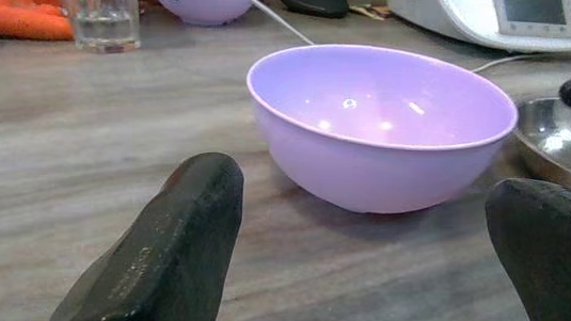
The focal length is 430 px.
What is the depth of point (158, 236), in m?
0.07
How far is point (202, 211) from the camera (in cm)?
7.4
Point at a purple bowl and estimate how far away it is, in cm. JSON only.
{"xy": [380, 127], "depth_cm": 28.6}
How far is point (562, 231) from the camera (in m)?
0.07
